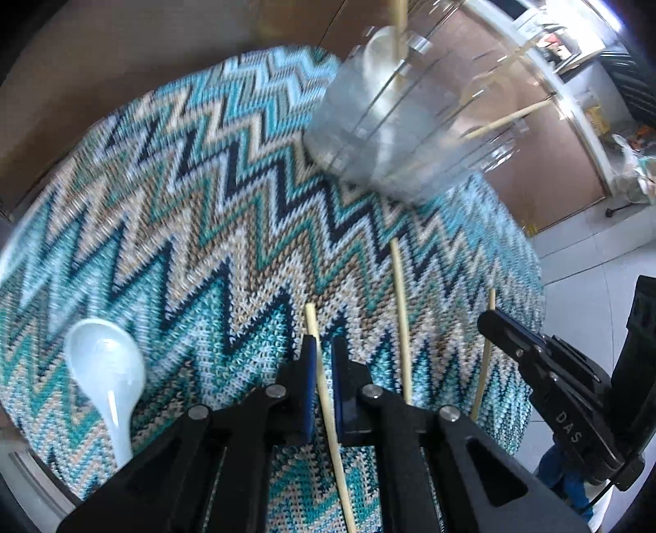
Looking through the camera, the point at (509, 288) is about 11in away.
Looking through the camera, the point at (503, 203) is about 14in away.
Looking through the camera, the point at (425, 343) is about 7in away.
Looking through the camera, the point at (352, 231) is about 7in away.
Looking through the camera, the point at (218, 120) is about 7in away.
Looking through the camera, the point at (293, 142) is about 8in away.
